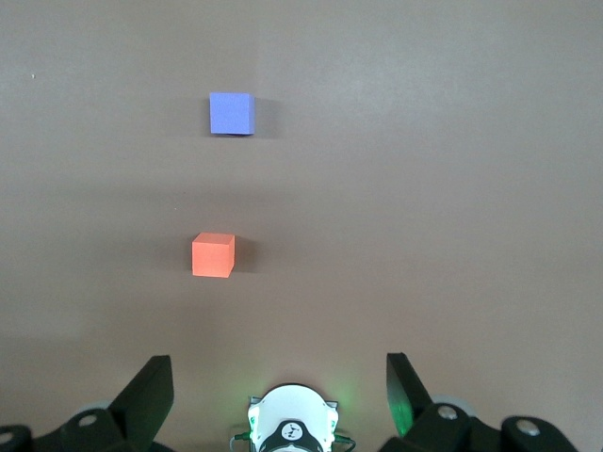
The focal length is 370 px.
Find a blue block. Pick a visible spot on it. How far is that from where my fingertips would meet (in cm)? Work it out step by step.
Where the fingertips would meet: at (279, 360), depth ~ 16.4 cm
Blue block: at (231, 108), depth ~ 55.3 cm
Forward = object depth - fingertip depth = 55.3 - 16.4 = 38.9 cm
Right of the fingertips ~ -10.0 cm
Down from the fingertips ~ -24.0 cm
Total distance = sqrt(forward**2 + right**2 + down**2) = sqrt(38.9**2 + (-10.0)**2 + (-24.0)**2) = 46.8 cm
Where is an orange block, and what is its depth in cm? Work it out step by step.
Pixel: (212, 249)
Opposite edges: (192, 255), (234, 255)
Apparent size = 234 - 192 = 42 px
Real size ~ 6.9 cm
Depth = focal length * real size / apparent size = 370 * 6.9 / 42 = 60.8 cm
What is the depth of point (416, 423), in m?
0.105
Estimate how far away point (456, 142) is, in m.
0.619
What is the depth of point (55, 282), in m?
0.702
